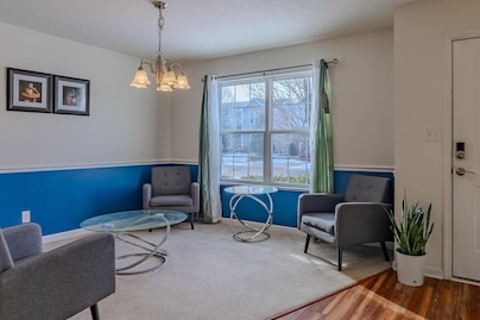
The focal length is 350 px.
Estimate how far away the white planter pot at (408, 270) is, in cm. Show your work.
Endpoints: (410, 255), (410, 286)
Real size ≈ 25.6 cm
Size in pixels = 286 - 255 = 31 px
Distance = focal length · real size / size in pixels = 350 · 25.6 / 31 = 289.0 cm
